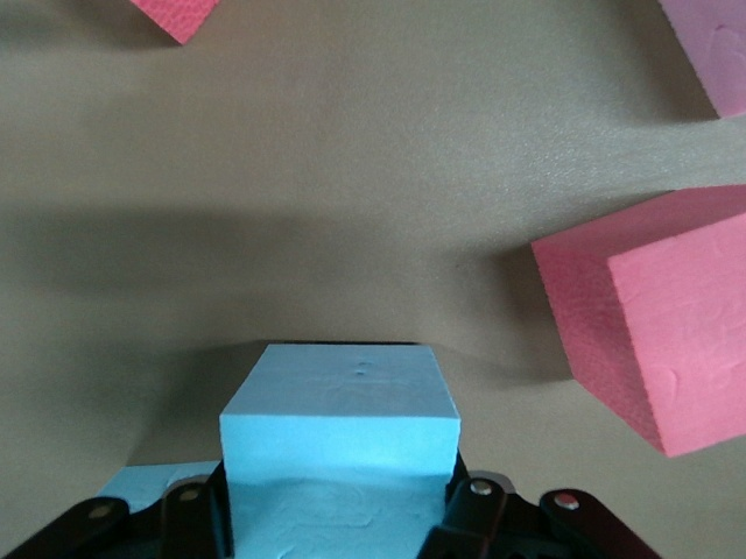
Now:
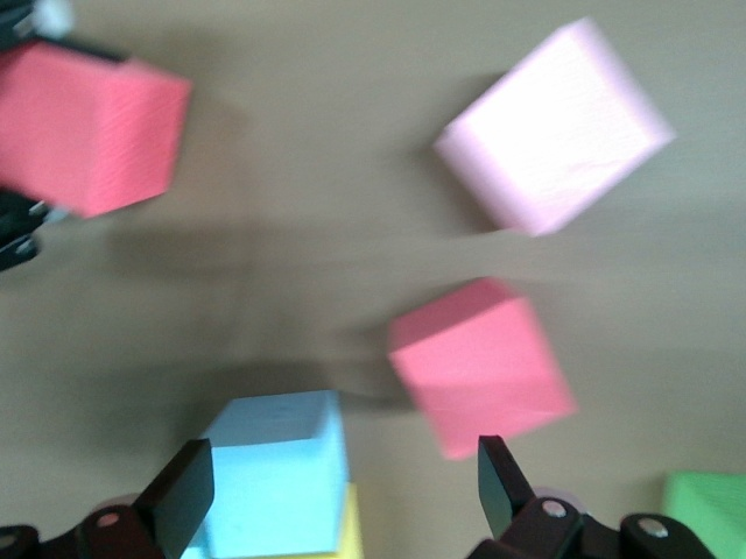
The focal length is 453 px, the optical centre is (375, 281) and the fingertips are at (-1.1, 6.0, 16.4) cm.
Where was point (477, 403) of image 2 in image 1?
[729, 361]
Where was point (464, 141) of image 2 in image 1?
out of view
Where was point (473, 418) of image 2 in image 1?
[716, 387]
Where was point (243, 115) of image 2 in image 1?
out of view
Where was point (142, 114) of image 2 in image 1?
out of view
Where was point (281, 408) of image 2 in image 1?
[359, 364]
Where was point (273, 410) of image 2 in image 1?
[346, 366]
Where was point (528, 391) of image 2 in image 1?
out of view
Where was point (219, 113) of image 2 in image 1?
out of view
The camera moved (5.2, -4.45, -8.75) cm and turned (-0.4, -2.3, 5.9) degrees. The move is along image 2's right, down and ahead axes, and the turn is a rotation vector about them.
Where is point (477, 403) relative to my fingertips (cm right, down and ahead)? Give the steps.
Match in image 1: (729, 361)
Lens distortion: small
Without the rotation = (729, 361) rotated by (0.4, 2.3, -5.9) degrees = (765, 321)
Shift in x = 765 - 477 = 288 px
Pixels from centre = 765 - 375 = 390 px
Depth = (focal length · move right - pixels from centre · move ahead) / shift = (453 · 5.2 - 390 · (-8.75)) / 288 = (2355.6 - (-3412.5)) / 288 = 5768.1 / 288 = 20.0 cm
Right of the camera = (x - centre x) · depth / focal length = (477 - 375) · 20.0 / 453 = 4.5 cm
Down from the camera = (y - centre y) · depth / focal length = (403 - 281) · 20.0 / 453 = 5.4 cm
Offset = (right, down, depth) - fingertips = (4.5, 5.4, 20.0) - (-1.1, 6.0, 16.4) = (5.6, -0.6, 3.6) cm
Between the fingers? no
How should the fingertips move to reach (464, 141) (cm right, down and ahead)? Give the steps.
Match in image 1: out of view, so can't triangulate
Depth by eye ≈ 18.3 cm
Right of the camera = (x - centre x) · depth / focal length = (464 - 375) · 18.3 / 453 = 3.6 cm
Down from the camera = (y - centre y) · depth / focal length = (141 - 281) · 18.3 / 453 = -5.7 cm
Offset = (right, down, depth) - fingertips = (3.6, -5.7, 18.3) - (-1.1, 6.0, 16.4) = (4.7, -11.7, 1.9) cm
Between the fingers? no
